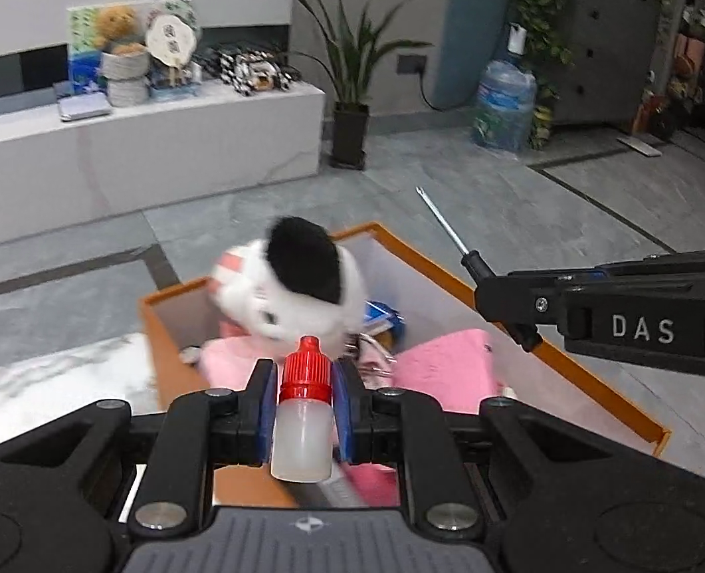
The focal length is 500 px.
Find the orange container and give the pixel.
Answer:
[545,353]

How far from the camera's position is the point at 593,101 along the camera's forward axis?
2349mm

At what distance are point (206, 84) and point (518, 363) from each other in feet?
4.704

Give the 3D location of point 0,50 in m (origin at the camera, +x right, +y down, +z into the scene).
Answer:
(-1.014, -0.678, 1.050)

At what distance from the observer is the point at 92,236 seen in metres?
1.236

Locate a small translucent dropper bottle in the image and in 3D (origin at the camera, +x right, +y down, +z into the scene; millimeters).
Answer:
(303, 431), at (-13, 39, 130)

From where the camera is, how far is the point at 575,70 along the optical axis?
2.126m

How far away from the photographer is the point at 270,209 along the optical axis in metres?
1.459

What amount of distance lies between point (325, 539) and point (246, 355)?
0.241 metres

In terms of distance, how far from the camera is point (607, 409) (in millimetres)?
296

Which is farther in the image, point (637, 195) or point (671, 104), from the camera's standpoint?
point (671, 104)

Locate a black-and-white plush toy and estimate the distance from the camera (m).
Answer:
[290, 285], 0.248 m

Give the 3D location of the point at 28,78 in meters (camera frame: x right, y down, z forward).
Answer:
(-0.968, -0.620, 1.163)

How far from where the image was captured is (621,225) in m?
1.700

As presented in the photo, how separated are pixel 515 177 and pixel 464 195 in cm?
35.4

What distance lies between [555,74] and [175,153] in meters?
1.777

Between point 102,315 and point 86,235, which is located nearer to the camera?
point 102,315

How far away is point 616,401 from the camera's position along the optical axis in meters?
0.290

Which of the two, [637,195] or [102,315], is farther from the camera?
[637,195]

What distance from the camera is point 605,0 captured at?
1971mm
